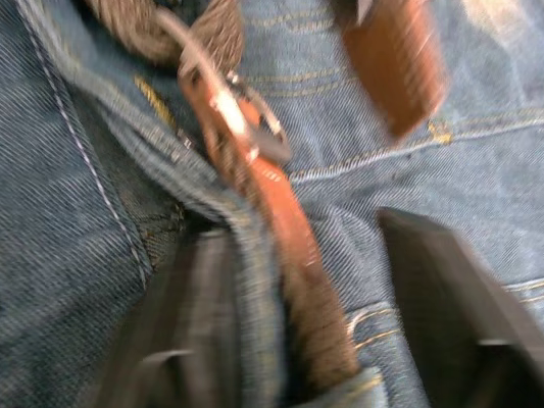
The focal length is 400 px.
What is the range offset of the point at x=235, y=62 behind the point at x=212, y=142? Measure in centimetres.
2.7 cm

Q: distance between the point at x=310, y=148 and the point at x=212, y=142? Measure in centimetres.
6.6 cm

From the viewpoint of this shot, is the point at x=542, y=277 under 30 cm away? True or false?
true

